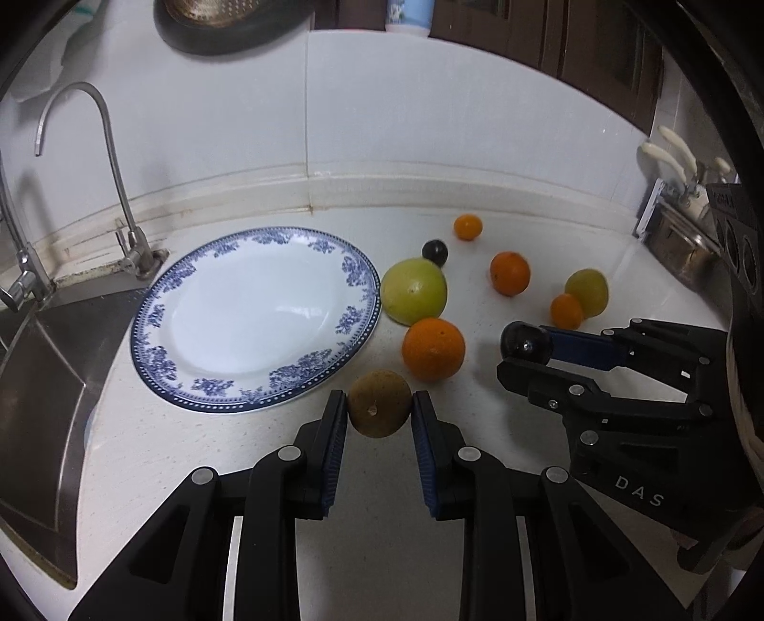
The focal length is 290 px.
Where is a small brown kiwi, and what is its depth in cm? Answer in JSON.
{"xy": [377, 402], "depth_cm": 10.9}
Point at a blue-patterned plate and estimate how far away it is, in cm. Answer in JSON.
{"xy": [259, 315], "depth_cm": 21.8}
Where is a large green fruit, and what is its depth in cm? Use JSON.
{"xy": [414, 296], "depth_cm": 19.5}
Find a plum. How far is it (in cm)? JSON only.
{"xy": [525, 339], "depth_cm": 14.1}
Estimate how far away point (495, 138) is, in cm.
33.6
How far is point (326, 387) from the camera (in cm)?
18.0
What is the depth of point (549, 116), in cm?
30.6
